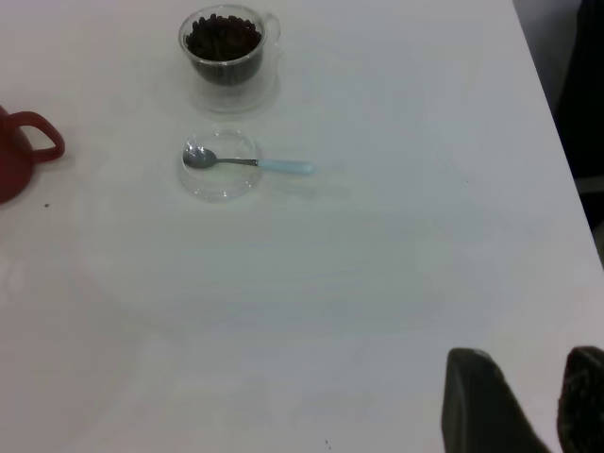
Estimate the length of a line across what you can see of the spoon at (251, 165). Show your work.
True span: about 12.5 cm
Edge pixels: (184, 154), (306, 174)
Span in the image = sqrt((306 - 184)^2 + (174 - 154)^2) = 124 px
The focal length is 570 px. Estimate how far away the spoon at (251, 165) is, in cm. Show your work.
Depth = focal length * true span / span in the image = 570 * 12.5 / 124 = 57.5 cm
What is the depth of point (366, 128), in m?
0.602
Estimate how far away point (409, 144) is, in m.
0.589
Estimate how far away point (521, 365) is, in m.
0.468
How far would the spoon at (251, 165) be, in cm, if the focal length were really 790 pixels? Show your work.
Depth = focal length * true span / span in the image = 790 * 12.5 / 124 = 79.6 cm
